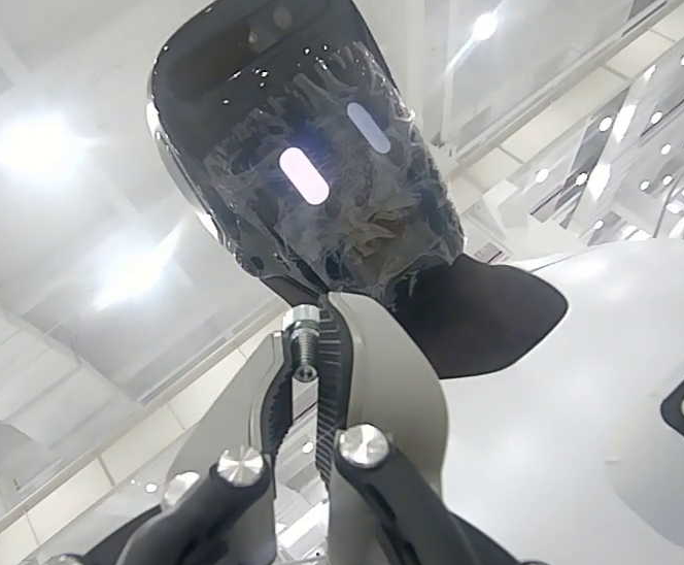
Operator: The spot at pixel <10, 397> vs the spot at pixel <184, 69>, which is nearer the lens?
Robot: The spot at pixel <184, 69> is nearer the lens.
Operator: How far away does the spot at pixel <603, 2> sit from the point where this was shot?
Robot: The depth is 4.94 m.
Operator: What's the camera's distance to the spot at pixel <98, 474>?
Robot: The camera is 4.48 m from the spot at pixel <98, 474>.
Operator: In this picture, how far from the camera is the spot at pixel <1, 368>?
Robot: That's 3.93 m.
Operator: Estimate depth: the spot at pixel <583, 471>.
Robot: It's 0.21 m away.
Operator: i need the depth for the spot at pixel <352, 269>
Robot: The depth is 0.31 m.
Operator: If you stretched a string from the spot at pixel <352, 269> straight to the spot at pixel <98, 474>, how long would it be?
Robot: Just about 5.14 m.
